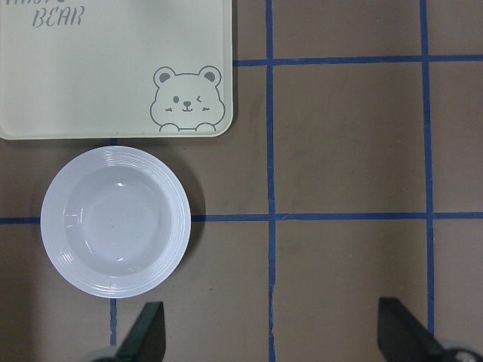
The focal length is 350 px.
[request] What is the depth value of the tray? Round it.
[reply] 54 centimeters
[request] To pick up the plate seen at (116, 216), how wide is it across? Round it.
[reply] 22 centimeters
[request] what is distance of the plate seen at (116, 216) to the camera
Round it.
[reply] 54 centimeters
